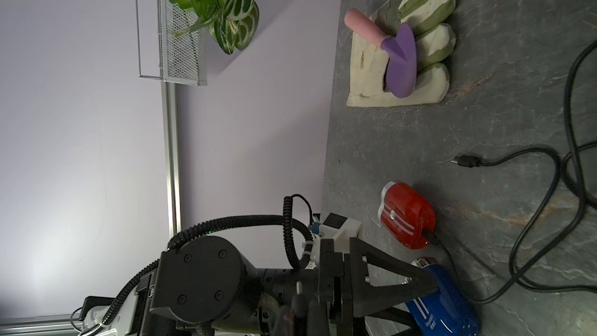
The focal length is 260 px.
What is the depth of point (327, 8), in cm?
60.0
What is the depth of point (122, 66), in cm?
59.1
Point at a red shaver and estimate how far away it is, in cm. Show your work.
Location: (407, 215)
Edge pixels: (382, 192), (423, 231)
Apparent size = √((423 − 382)² + (231 − 192)²) = 57 px
True size ≈ 6.1 cm
Distance from the camera = focal length × true size / apparent size = 260 × 6.1 / 57 = 27.8 cm
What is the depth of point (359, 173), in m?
0.461
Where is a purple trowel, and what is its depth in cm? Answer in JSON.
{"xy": [399, 46], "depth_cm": 32.1}
